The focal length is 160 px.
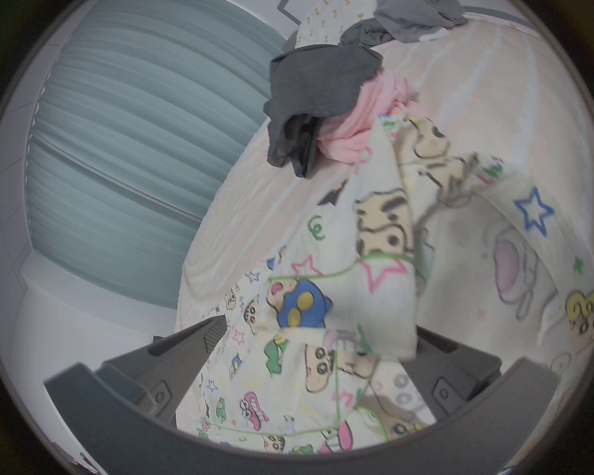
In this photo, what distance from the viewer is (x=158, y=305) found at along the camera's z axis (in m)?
1.761

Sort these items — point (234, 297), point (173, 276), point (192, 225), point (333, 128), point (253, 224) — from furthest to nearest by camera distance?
point (173, 276), point (192, 225), point (253, 224), point (234, 297), point (333, 128)

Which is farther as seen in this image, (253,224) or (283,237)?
(253,224)

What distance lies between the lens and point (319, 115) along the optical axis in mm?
125

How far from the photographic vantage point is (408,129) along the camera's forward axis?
3.62 inches

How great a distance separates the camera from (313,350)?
0.403 ft

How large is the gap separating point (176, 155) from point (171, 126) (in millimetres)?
226

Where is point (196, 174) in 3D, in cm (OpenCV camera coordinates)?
(-82.6, -52.5, 113.3)

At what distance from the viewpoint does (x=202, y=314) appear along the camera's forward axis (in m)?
0.381

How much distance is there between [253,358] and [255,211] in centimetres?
27.2

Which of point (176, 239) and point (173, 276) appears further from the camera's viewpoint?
point (173, 276)

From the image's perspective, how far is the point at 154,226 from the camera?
1203 millimetres

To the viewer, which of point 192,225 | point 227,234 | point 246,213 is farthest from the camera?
point 192,225

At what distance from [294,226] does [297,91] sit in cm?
16.7

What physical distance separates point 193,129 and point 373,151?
1.400 m

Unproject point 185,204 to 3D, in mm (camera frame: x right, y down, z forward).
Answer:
(-983, -299, 1231)

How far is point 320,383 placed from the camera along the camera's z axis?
104mm

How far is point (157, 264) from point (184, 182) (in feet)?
3.362

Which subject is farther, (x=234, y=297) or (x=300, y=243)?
(x=234, y=297)

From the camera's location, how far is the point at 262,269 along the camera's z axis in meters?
0.227

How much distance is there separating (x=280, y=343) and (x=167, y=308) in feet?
8.838

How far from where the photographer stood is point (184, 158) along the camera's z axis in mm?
1024

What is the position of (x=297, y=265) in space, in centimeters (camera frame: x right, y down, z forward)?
(0.1, 2.2, 12.5)
